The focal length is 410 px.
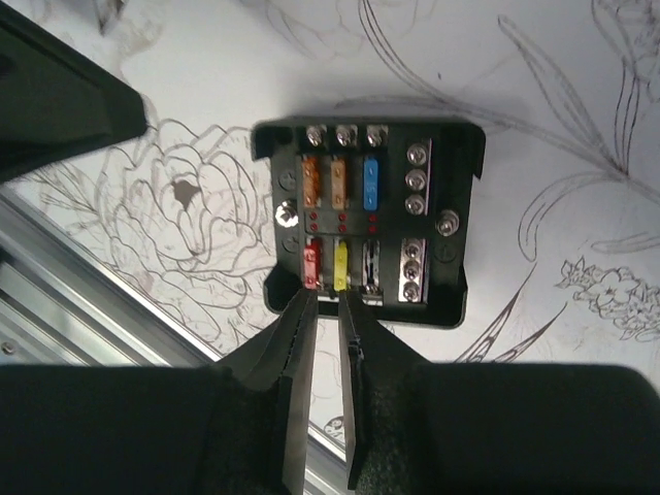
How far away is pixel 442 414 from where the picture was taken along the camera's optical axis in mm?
33

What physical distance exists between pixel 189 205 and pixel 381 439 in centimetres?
18.4

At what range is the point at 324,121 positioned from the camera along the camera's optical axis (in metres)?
0.16

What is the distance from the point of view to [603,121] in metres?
0.16

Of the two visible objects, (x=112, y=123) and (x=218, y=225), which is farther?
(x=218, y=225)

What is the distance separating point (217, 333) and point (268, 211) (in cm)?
8.6

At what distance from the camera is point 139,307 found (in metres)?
0.25

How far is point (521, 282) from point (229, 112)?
0.16 meters

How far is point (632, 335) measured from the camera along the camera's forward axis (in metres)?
0.19

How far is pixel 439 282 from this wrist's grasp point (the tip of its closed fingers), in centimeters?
6.0

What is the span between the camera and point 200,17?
6.95 inches

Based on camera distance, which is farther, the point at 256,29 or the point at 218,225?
the point at 218,225

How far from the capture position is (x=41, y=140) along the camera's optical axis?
0.325 ft

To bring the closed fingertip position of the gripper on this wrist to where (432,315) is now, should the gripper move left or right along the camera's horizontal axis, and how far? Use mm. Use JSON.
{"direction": "right", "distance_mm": 50}

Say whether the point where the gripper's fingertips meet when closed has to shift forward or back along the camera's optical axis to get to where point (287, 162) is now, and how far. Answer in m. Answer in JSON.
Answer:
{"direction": "forward", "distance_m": 0.025}

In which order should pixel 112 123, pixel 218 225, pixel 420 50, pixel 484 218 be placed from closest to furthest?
pixel 112 123 → pixel 420 50 → pixel 484 218 → pixel 218 225

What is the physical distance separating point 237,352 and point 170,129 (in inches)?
5.93

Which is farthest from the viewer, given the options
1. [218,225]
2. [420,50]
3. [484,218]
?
[218,225]

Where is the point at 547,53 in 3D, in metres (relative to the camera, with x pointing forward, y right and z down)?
(0.157, 0.084, -0.077)

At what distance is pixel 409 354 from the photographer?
88mm

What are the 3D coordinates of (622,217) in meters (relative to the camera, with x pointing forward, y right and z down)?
(0.173, 0.125, -0.014)

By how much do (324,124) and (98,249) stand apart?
0.528ft

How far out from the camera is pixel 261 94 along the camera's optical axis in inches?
7.24

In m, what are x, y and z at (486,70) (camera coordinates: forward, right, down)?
(0.163, 0.062, -0.073)

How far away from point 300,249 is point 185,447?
155mm

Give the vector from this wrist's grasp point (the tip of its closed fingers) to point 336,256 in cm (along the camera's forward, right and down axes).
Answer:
(2.9, 0.7, -1.5)

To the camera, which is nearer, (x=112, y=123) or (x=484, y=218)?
(x=112, y=123)
